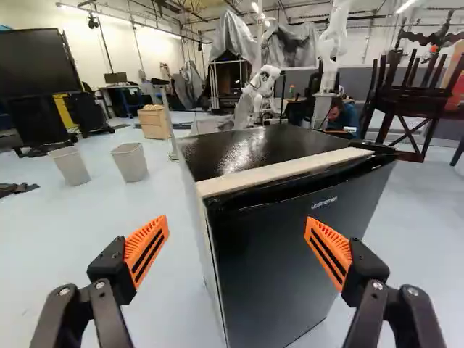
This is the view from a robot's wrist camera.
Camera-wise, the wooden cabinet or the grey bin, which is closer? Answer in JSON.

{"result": "grey bin"}

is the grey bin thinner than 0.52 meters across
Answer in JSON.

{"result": true}

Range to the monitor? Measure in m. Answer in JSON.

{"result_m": 5.17}

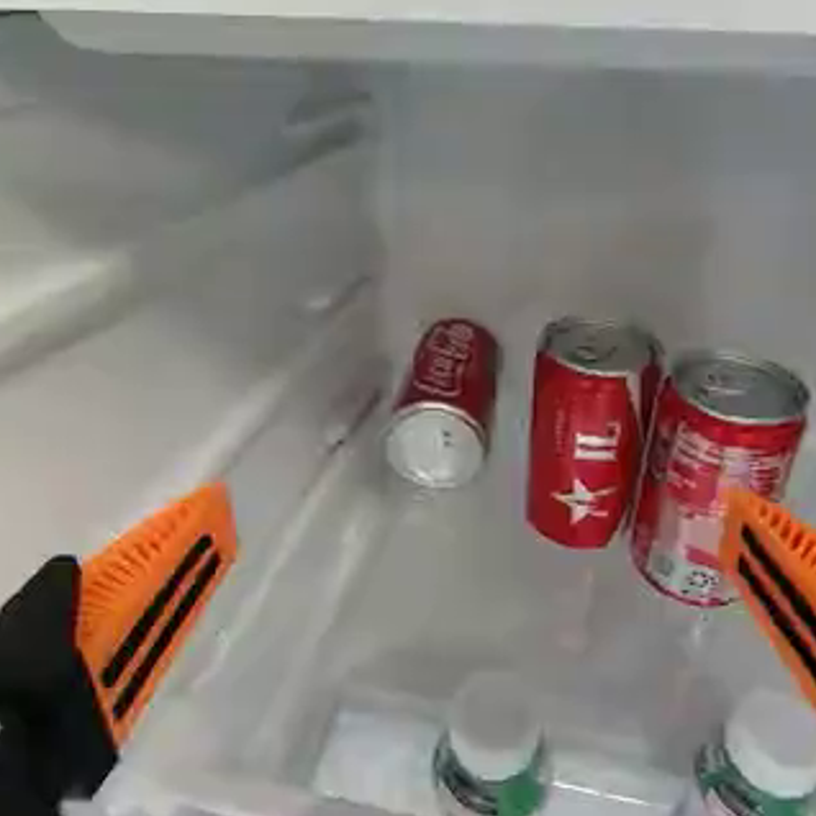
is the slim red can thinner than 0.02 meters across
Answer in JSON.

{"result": false}

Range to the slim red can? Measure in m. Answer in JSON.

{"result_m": 0.26}

